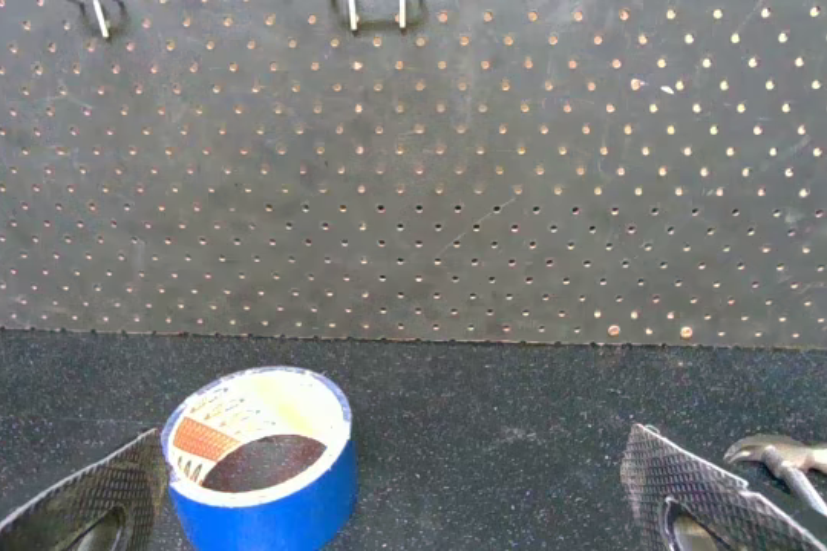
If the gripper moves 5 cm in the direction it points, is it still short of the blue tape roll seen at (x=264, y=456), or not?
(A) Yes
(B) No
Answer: A
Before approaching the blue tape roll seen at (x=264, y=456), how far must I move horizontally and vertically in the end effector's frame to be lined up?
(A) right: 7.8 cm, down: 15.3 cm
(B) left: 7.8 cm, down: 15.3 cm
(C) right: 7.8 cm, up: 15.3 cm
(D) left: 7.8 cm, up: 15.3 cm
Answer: B
